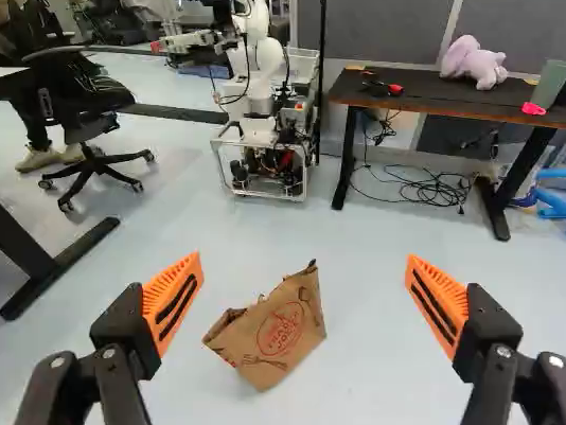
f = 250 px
Seen from the camera, the point at (265, 323) lies at a depth of 76cm.
The extra depth of the point at (241, 237) over the point at (194, 329) is 33cm.
Of the point at (395, 321) and the point at (98, 251), the one sitting further away is the point at (98, 251).
In this image, the depth of the point at (236, 258) is roughly 125cm.
The point at (348, 30) is at a depth of 139cm.
